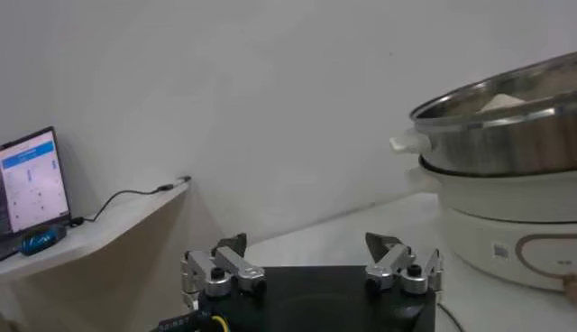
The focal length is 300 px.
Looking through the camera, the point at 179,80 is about seventy-two centimetres away.
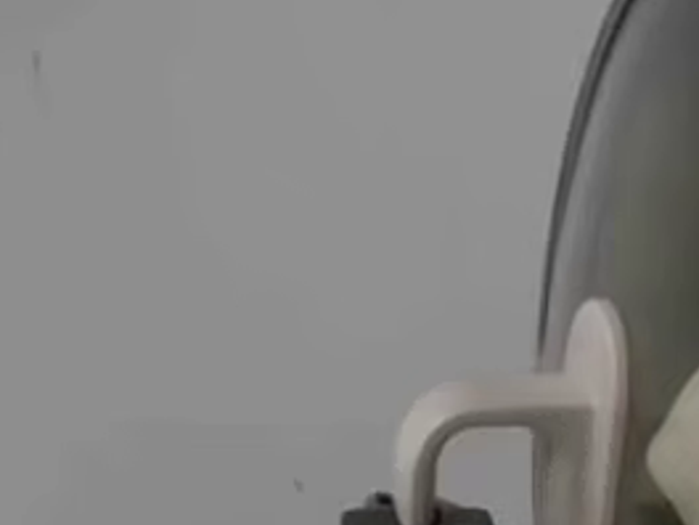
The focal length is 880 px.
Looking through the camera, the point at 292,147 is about forty-seven centimetres away.
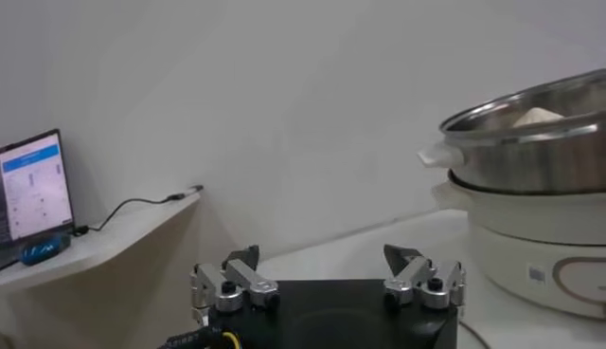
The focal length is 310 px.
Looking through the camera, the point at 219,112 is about seventy-two centimetres away.
